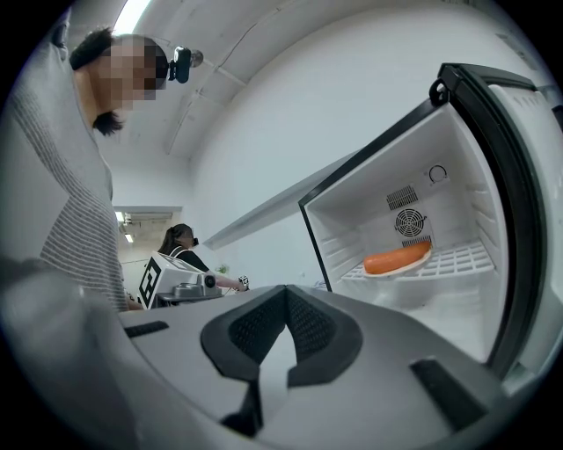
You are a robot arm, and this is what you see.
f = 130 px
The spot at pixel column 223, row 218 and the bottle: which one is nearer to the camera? not in view
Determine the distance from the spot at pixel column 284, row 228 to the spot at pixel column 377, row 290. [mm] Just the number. 825
